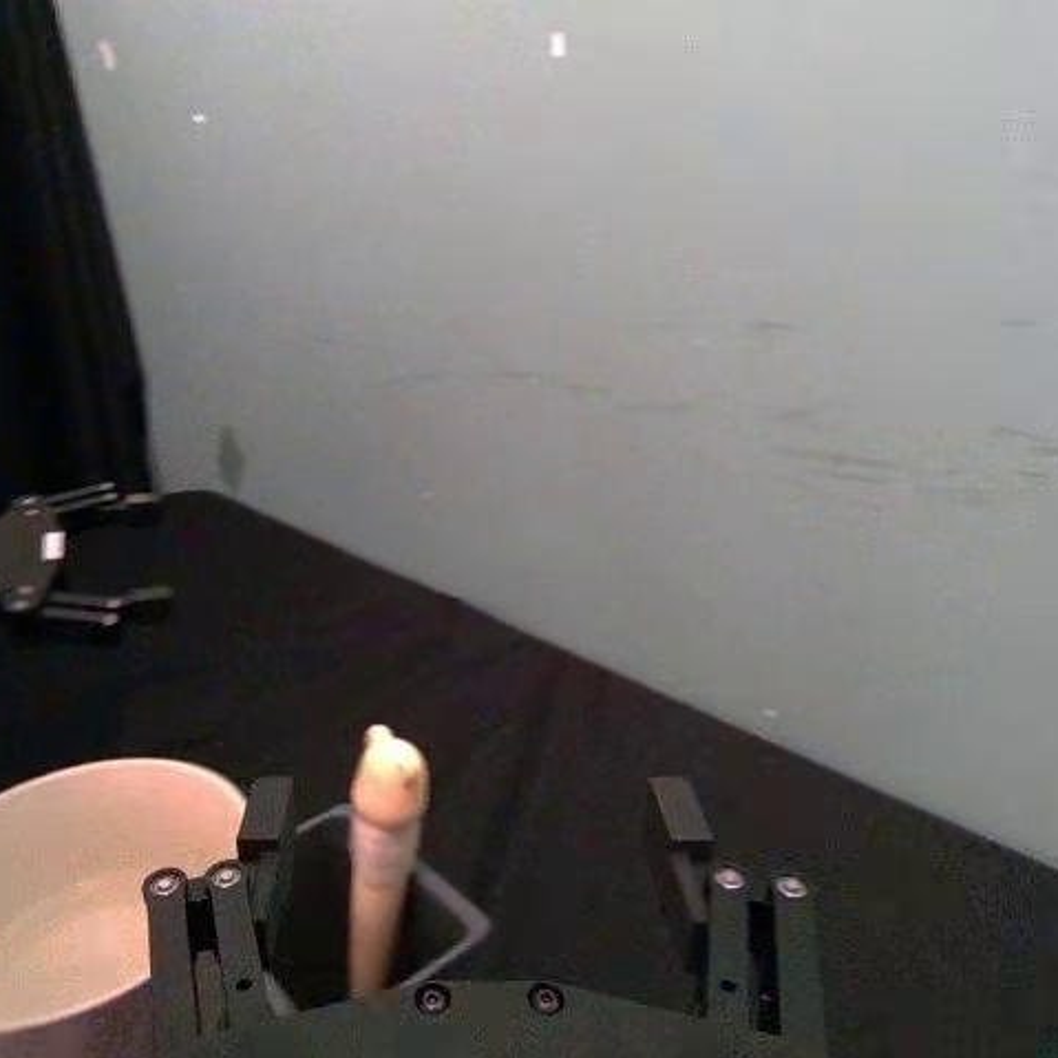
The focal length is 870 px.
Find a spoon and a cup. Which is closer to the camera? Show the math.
Spoon: at (385, 851), depth ≈ 21.2 cm
Cup: at (27, 930), depth ≈ 34.2 cm
Depths: 21.2 < 34.2
Answer: spoon
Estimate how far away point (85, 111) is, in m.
0.954
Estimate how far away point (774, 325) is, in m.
0.410
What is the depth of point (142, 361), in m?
1.030
